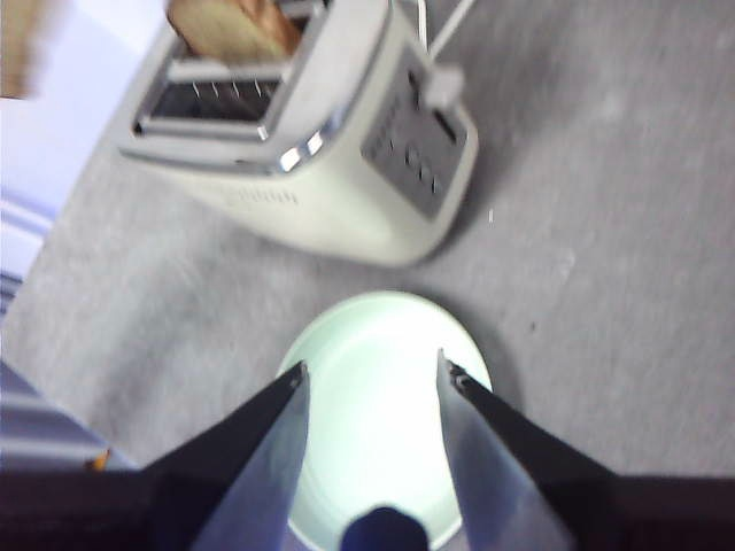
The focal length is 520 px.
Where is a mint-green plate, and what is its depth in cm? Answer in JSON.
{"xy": [373, 456], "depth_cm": 39.2}
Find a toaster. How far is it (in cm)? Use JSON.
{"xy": [338, 149], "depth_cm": 30.6}
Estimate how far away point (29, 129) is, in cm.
126.6
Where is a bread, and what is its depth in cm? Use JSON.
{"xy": [231, 31], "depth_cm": 36.9}
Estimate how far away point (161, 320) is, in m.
0.599
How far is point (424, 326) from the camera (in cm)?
39.8
